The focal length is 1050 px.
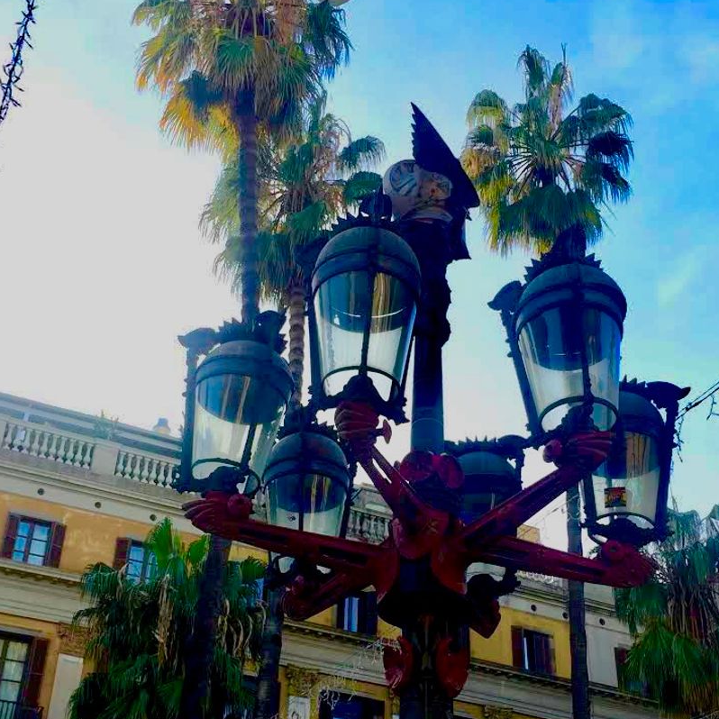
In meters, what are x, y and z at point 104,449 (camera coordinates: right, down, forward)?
(-6.56, 2.32, 27.17)

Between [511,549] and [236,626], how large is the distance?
49.6 ft

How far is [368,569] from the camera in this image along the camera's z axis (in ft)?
16.4

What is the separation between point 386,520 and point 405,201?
55.8ft

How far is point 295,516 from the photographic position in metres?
5.99

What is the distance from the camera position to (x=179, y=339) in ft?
20.0

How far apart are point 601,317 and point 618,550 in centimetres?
116

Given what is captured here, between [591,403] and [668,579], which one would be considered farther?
[668,579]

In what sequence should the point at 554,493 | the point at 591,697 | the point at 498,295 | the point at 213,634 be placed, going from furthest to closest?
the point at 591,697
the point at 213,634
the point at 498,295
the point at 554,493

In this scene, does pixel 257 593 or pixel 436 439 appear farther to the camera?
pixel 257 593

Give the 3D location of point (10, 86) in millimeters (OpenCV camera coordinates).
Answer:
(-2167, -1695, 6623)

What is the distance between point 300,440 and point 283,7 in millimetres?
17673

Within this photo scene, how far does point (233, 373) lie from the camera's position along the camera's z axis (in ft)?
18.4

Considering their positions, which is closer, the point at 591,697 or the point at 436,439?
the point at 436,439

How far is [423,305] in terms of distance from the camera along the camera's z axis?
5638 mm

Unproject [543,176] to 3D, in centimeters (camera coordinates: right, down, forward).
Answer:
(439, -437, 2522)

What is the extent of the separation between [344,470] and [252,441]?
0.75 m

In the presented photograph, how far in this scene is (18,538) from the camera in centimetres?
2487

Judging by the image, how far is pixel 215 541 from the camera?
54.9 ft

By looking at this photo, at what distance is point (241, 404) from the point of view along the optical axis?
18.2 feet

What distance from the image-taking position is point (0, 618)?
2366 centimetres

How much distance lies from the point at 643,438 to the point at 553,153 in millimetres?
20578

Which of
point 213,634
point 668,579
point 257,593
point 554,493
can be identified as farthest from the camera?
point 668,579
